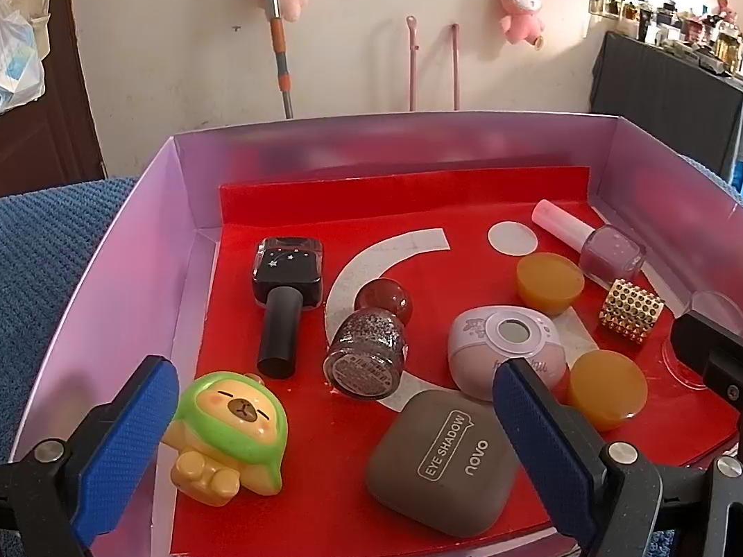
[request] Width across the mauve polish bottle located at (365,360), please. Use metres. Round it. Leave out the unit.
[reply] 0.03
